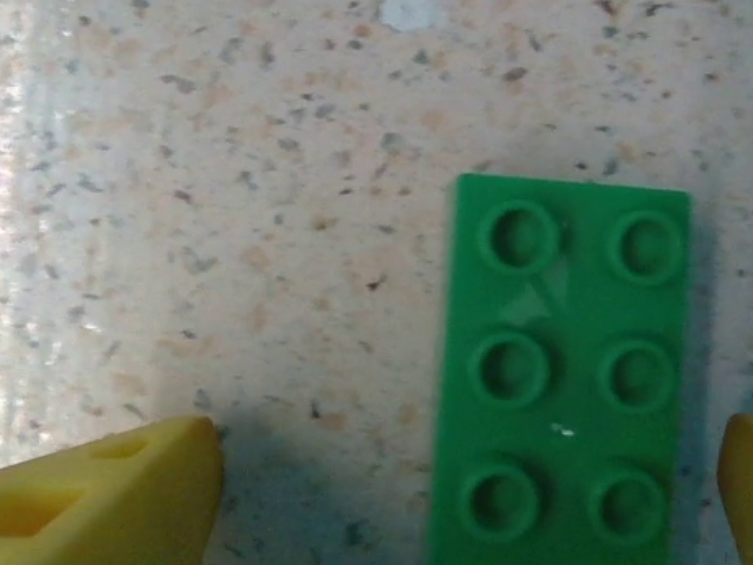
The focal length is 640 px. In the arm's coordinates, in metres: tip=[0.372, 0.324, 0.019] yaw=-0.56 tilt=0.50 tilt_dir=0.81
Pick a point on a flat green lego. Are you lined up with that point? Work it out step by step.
Flat green lego: at (572, 384)
Going straight down, the gripper lands at: (469, 448)
Error right in the image ≈ 0.013 m
Error up in the image ≈ 0.012 m
Image right, in the arm's axes = (cos(yaw), sin(yaw)) = (cos(-0.56), sin(-0.56)) = (0.847, -0.531)
Image up, in the arm's axes = (-sin(yaw), cos(yaw)) = (0.531, 0.847)
Move = error right × image right + error up × image up = 0.013 × (0.847, -0.531) + 0.012 × (0.531, 0.847) = (0.017, 0.003) m
New position = tip + move = (0.372, 0.324) + (0.017, 0.003) = (0.389, 0.327) m
Distance to move = √(0.017² + 0.003²) = 0.017 m
Lined up (within 0.02 m)? 0.017 < 0.02, so yes
